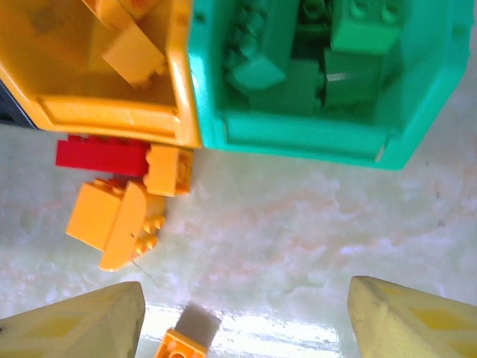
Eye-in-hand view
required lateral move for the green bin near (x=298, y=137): right
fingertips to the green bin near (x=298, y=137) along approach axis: 0.09 m
